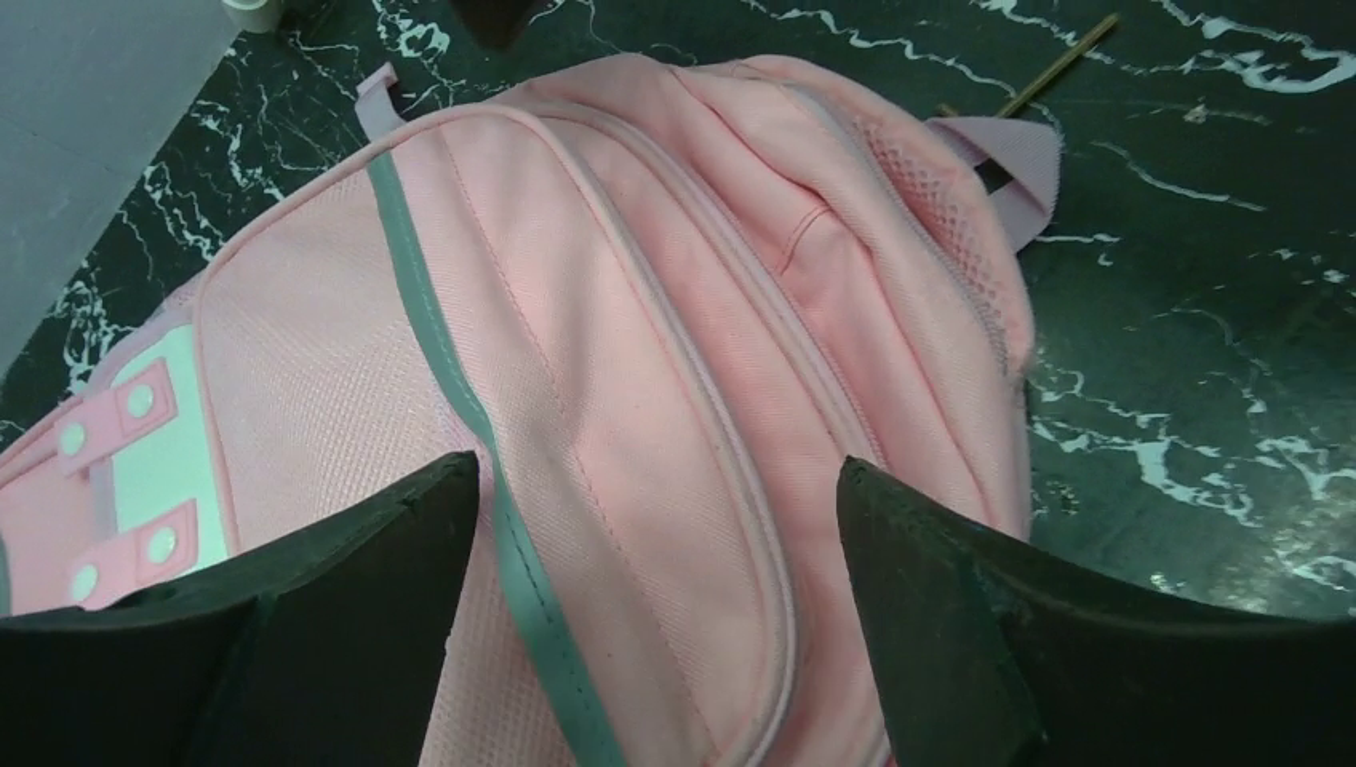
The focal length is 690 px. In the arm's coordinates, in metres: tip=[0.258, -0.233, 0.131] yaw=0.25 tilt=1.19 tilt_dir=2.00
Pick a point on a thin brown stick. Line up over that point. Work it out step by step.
Thin brown stick: pixel (1067, 61)
Where the gripper would land: (657, 473)
Error right in the image: about 0.113 m
Error up in the image: about 0.158 m
Image right, in the arm's axes = (cos(yaw), sin(yaw)) = (cos(0.25), sin(0.25)) = (0.969, 0.247)
Image up, in the arm's axes = (-sin(yaw), cos(yaw)) = (-0.247, 0.969)
Move = error right * image right + error up * image up = 0.113 * (0.969, 0.247) + 0.158 * (-0.247, 0.969) = (0.070, 0.181) m
New position = tip + move = (0.258, -0.233) + (0.070, 0.181) = (0.328, -0.052) m
Length of the move = sqrt(0.070^2 + 0.181^2) = 0.194 m
Lined up to begin with (within 0.02 m)? 0.194 >= 0.02, so no
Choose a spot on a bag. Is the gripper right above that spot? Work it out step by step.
Bag: pixel (640, 288)
Where the gripper would land: (657, 473)
Error right in the image: about -0.003 m
Error up in the image: about 0.044 m
Image right, in the arm's axes = (cos(yaw), sin(yaw)) = (cos(0.25), sin(0.25)) = (0.969, 0.247)
Image up, in the arm's axes = (-sin(yaw), cos(yaw)) = (-0.247, 0.969)
Move = error right * image right + error up * image up = -0.003 * (0.969, 0.247) + 0.044 * (-0.247, 0.969) = (-0.014, 0.042) m
New position = tip + move = (0.258, -0.233) + (-0.014, 0.042) = (0.244, -0.191) m
Length of the move = sqrt((-0.014)^2 + 0.042^2) = 0.044 m
Lined up (within 0.02 m)? 0.044 >= 0.02, so no
